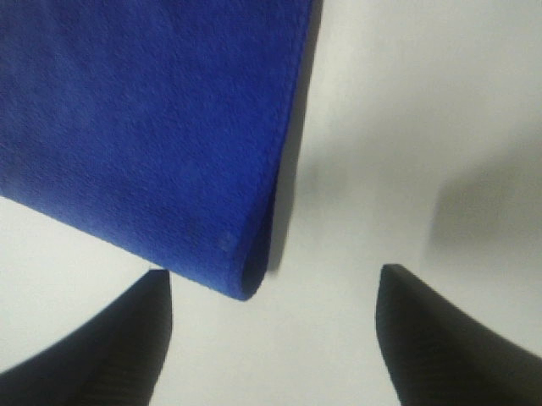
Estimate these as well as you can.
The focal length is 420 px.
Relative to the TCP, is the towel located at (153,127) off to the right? No
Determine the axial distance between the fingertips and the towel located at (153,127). 0.073 m
